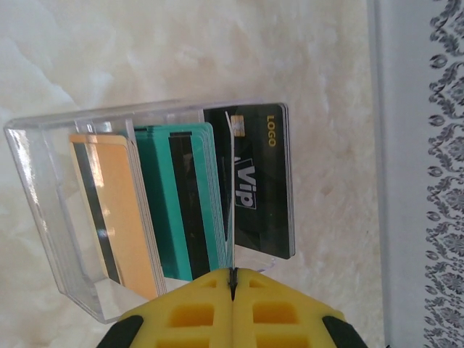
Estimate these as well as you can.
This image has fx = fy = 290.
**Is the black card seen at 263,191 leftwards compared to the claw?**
no

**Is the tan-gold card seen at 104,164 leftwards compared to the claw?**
yes

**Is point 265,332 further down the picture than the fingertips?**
yes

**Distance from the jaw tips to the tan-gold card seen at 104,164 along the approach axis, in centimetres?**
5.6 centimetres

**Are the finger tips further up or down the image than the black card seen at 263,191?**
down

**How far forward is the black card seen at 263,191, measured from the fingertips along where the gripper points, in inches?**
2.6 inches

